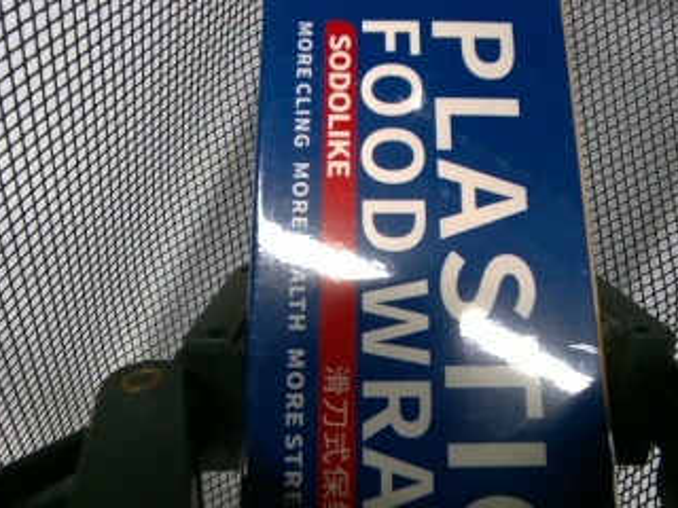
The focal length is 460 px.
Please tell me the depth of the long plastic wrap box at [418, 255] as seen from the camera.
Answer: About 0.072 metres.
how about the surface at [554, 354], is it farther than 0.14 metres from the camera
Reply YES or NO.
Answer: NO
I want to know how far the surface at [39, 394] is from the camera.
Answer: About 0.200 metres.
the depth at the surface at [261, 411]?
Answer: Around 0.068 metres.
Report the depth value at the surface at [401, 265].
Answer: Close to 0.071 metres.
